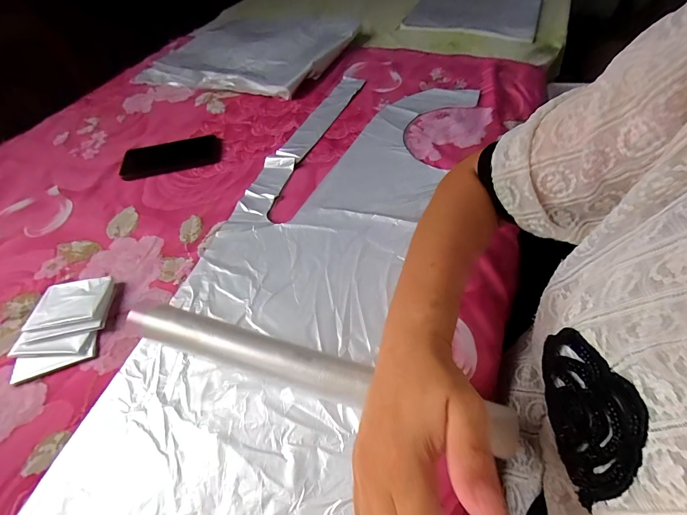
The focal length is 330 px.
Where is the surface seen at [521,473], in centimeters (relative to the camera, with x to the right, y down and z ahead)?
(15.3, 18.7, 28.0)

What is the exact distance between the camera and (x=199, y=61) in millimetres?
748

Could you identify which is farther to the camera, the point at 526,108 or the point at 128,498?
the point at 526,108

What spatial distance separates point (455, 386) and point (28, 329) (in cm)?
45.8

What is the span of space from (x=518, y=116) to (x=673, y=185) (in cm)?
43.4

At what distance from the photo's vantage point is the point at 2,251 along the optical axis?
1.502 feet

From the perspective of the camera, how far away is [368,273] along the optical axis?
39.5cm

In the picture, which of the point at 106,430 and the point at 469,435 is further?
the point at 106,430

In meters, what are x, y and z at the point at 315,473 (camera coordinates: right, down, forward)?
(-0.024, 0.184, 0.277)

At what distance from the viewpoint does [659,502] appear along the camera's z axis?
151 millimetres

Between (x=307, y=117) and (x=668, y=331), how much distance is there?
0.596m

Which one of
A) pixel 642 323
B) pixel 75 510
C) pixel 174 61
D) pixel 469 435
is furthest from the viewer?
pixel 174 61

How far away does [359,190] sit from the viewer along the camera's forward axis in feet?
1.563

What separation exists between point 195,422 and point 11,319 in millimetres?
285

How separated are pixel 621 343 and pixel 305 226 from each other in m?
0.347

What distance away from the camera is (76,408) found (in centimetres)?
32.6

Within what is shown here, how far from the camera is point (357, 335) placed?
348mm

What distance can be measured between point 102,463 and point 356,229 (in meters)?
0.353

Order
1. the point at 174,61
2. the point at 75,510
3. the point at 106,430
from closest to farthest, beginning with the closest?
the point at 75,510 → the point at 106,430 → the point at 174,61

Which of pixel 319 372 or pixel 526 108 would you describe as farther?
pixel 526 108

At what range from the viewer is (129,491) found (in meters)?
0.278

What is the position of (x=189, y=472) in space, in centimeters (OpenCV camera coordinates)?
(-13.4, 18.7, 28.3)

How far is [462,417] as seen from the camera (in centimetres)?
15.6
